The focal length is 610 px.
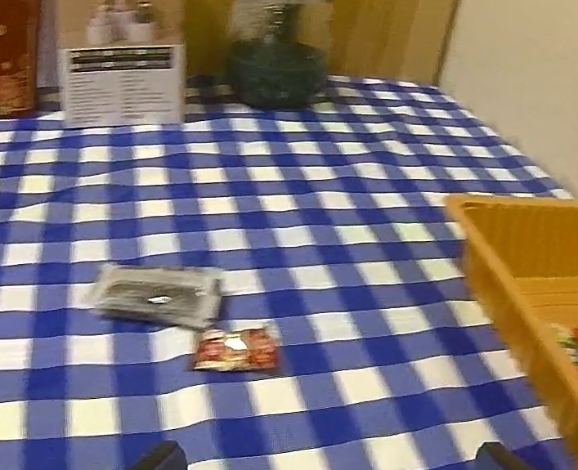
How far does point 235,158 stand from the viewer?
612mm

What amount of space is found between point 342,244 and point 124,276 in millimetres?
183

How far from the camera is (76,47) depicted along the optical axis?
0.59 meters

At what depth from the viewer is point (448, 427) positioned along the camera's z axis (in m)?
0.34

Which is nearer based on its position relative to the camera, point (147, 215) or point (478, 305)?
point (478, 305)

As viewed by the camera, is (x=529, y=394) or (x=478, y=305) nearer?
(x=529, y=394)

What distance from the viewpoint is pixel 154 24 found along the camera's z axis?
59.9cm

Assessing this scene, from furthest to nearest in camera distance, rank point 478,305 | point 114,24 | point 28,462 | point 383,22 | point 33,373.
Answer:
point 383,22 → point 114,24 → point 478,305 → point 33,373 → point 28,462

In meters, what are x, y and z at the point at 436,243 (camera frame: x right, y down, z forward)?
(0.128, 0.007, 0.522)

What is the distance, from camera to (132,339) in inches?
15.08

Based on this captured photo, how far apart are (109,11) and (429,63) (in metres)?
0.50

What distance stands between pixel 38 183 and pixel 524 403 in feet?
1.47

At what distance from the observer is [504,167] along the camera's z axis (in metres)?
0.68

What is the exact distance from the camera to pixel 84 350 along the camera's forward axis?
368 mm

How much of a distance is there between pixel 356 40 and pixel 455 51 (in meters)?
0.15

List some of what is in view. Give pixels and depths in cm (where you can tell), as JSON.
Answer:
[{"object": "white carton", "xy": [124, 37], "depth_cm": 59.8}, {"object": "glass jar", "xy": [280, 39]}, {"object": "small red snack packet", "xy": [236, 350], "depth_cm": 37.2}, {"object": "grey packet", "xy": [159, 294], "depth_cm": 39.5}]

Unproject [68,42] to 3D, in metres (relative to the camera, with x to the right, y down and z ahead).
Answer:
(-0.231, -0.204, 0.590)

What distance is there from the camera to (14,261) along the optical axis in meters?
0.43
